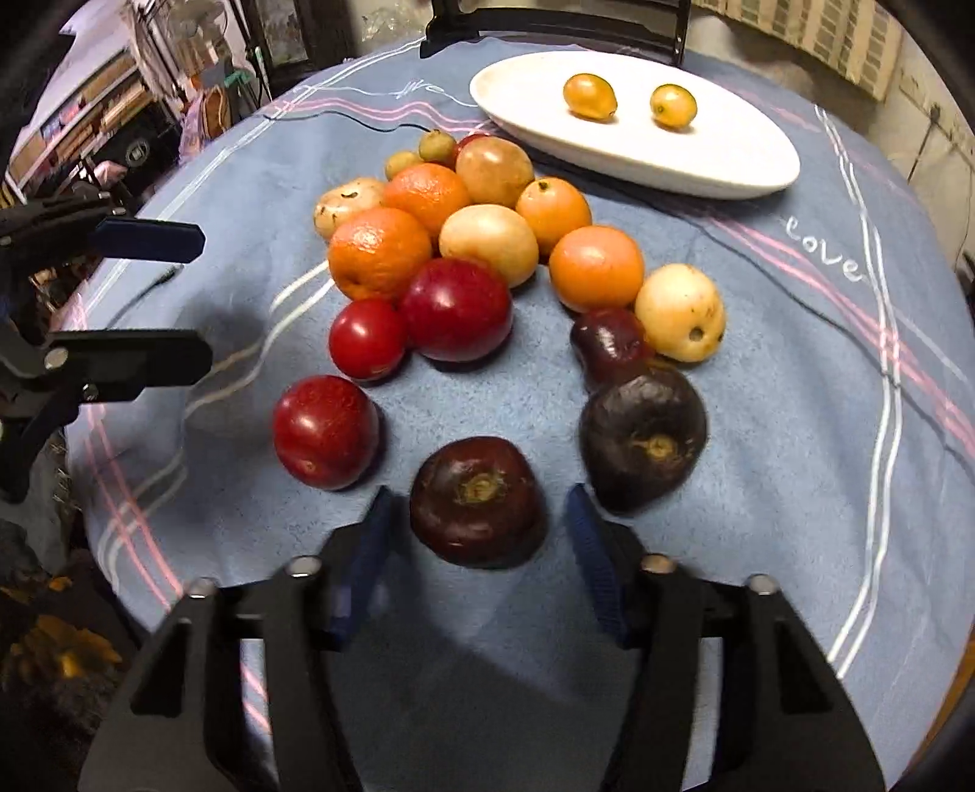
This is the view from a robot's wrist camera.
> If the red fruit at pixel column 323, row 424 and the yellow fruit at pixel column 678, row 309 were both pushed rightward across the camera's view, which of the yellow fruit at pixel column 678, row 309 or the red fruit at pixel column 323, row 424 would be in the lead?
the yellow fruit
> Is it false that the red fruit at pixel column 323, row 424 sits left of the photo's centre?
no
> Which side of the image has the yellow fruit at pixel column 678, row 309 in it, right or left?
right
